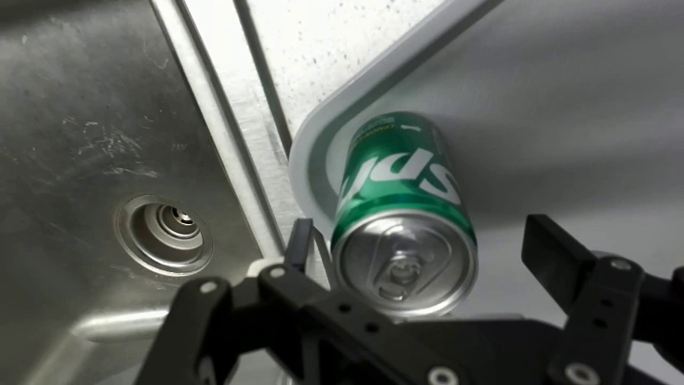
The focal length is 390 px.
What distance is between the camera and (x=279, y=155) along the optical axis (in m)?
0.241

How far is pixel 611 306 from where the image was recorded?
0.290 ft

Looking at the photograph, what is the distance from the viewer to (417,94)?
21.6 cm

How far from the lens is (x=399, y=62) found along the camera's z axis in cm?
19.5

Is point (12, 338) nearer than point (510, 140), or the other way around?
point (510, 140)

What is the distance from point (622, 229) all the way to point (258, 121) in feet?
0.780

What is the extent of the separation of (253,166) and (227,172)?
20mm

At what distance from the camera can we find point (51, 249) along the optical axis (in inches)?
18.54

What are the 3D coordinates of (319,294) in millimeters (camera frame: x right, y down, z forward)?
(-6, 27, 98)

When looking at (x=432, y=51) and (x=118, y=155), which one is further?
(x=118, y=155)

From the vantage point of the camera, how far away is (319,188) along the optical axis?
0.792 ft

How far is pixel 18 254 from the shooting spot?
456mm

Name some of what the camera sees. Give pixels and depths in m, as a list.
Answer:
- can (398, 176): 0.150 m

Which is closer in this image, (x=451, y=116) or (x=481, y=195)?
(x=451, y=116)

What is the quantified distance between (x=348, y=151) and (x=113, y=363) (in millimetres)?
459

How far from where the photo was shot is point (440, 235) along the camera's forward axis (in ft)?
0.449

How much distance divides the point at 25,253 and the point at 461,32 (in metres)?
0.531

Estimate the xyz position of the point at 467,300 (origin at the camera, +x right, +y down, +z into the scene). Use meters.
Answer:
(0.091, 0.084, 0.290)
